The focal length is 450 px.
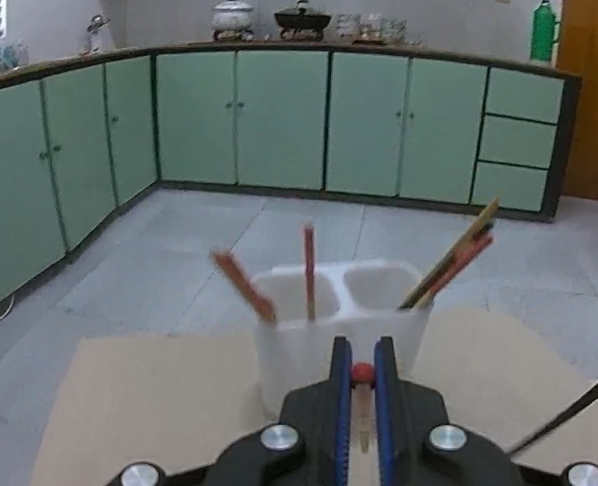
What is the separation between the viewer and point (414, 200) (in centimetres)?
216.8

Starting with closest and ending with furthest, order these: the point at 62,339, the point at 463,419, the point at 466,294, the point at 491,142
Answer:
the point at 463,419
the point at 62,339
the point at 466,294
the point at 491,142

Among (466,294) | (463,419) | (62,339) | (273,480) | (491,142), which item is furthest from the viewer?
(491,142)

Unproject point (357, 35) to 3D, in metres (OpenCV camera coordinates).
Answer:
(0.260, -1.004, 1.993)

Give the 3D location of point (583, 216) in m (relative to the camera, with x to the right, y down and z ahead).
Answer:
(1.588, -0.153, 2.150)

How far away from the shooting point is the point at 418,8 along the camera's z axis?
2.22 meters

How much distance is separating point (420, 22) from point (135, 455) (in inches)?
99.27

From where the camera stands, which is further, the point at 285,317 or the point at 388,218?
the point at 388,218

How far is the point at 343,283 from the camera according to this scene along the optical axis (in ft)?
1.24

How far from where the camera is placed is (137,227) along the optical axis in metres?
1.99

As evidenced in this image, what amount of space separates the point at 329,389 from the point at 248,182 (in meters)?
2.28

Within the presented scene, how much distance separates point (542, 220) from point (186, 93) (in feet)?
6.39

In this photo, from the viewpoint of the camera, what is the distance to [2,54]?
5.278 feet

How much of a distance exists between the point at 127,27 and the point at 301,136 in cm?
157.2

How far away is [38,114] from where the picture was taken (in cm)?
137.8

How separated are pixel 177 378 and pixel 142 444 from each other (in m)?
0.09

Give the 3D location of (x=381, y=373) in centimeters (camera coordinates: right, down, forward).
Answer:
(2.0, 3.3, 10.8)

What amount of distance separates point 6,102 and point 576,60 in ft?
9.22

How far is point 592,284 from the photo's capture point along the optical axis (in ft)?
4.97

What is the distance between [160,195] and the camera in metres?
2.36

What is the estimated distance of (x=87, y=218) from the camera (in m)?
1.77

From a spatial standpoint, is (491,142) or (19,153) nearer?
(19,153)
